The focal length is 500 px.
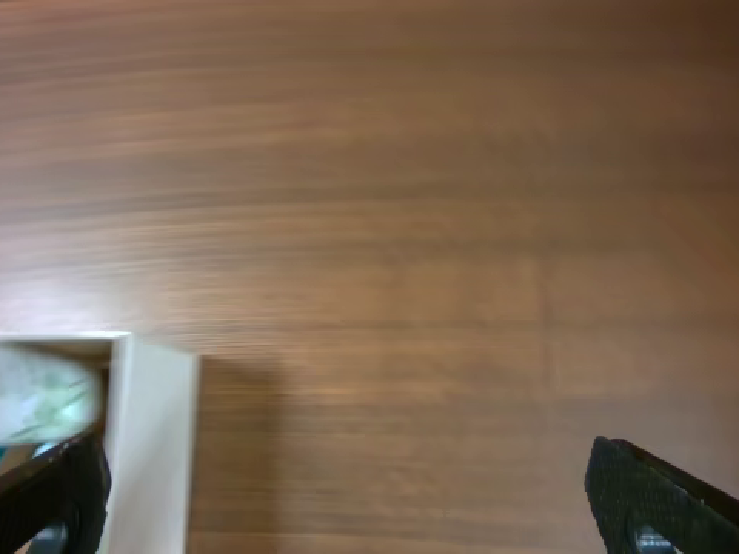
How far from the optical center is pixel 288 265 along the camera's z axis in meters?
0.38

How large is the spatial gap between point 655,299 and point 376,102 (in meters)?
0.26

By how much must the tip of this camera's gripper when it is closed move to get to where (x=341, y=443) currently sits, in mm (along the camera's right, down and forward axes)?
(-17, 79, 243)

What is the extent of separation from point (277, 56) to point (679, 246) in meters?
0.35

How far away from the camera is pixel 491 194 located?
1.258ft

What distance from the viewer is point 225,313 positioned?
14.49 inches

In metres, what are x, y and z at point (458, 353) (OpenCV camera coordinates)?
(0.062, 0.053, 0.351)

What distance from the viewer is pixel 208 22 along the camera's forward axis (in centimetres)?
44.4

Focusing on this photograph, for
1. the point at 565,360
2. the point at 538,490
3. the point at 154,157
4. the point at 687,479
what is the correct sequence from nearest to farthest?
the point at 687,479
the point at 538,490
the point at 565,360
the point at 154,157

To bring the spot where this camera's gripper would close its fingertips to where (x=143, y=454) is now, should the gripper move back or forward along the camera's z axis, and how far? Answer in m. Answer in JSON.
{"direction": "forward", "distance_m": 0.178}

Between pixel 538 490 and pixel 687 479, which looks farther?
pixel 538 490

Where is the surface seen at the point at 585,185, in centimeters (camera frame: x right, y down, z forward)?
(16.4, -7.0, 38.1)

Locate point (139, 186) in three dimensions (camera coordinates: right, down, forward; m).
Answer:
(-0.188, -0.073, 0.402)

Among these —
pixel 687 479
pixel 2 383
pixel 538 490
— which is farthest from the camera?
pixel 538 490

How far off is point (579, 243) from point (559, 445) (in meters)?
0.14

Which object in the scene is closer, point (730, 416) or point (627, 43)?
point (730, 416)

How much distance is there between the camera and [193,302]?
37.2 centimetres

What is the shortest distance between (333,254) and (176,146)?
0.17m

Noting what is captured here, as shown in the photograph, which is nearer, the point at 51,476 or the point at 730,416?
the point at 51,476

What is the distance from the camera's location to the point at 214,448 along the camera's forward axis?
1.120 feet

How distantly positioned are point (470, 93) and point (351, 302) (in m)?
0.20

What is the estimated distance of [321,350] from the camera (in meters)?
0.36

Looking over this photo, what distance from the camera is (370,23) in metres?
0.43

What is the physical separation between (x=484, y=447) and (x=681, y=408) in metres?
0.13

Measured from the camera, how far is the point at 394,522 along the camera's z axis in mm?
323

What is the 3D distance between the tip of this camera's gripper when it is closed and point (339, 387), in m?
0.26

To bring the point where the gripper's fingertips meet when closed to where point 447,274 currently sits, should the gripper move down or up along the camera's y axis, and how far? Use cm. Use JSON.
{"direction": "up", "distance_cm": 3.6}
